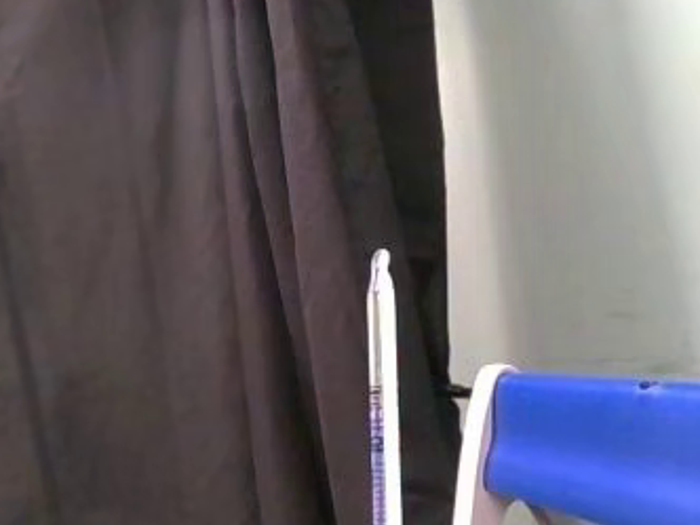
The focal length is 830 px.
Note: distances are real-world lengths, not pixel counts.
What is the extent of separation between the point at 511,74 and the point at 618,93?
228mm

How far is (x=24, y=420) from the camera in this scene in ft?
3.646

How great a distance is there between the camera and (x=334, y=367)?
878 millimetres

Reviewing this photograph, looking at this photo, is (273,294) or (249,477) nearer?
(273,294)

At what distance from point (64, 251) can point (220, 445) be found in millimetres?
341

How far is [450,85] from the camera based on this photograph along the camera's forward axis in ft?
4.326

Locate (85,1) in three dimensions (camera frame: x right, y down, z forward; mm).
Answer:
(-366, -361, 1155)

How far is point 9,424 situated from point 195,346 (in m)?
0.273

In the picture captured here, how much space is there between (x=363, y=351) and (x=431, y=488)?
173 millimetres

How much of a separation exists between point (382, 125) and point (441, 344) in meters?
0.320

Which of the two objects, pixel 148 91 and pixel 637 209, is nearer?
pixel 637 209

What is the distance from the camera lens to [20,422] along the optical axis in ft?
3.643

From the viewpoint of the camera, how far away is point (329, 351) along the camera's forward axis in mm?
879

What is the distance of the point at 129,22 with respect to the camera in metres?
1.169

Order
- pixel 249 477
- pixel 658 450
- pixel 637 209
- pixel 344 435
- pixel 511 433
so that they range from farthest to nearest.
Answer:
pixel 249 477
pixel 637 209
pixel 344 435
pixel 511 433
pixel 658 450

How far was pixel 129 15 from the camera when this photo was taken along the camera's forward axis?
1.171 m

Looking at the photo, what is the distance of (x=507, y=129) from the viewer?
1177mm

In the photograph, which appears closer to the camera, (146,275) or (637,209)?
(637,209)

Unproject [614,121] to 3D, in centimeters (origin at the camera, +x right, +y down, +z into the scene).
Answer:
(30.3, -16.1, 96.3)

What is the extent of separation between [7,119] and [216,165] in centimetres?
29.4

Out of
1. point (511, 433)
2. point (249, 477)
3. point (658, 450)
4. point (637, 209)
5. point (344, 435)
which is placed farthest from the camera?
point (249, 477)

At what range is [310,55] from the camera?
2.990 ft

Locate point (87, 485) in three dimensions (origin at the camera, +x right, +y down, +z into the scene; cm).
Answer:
(-36.0, 30.6, 111.6)
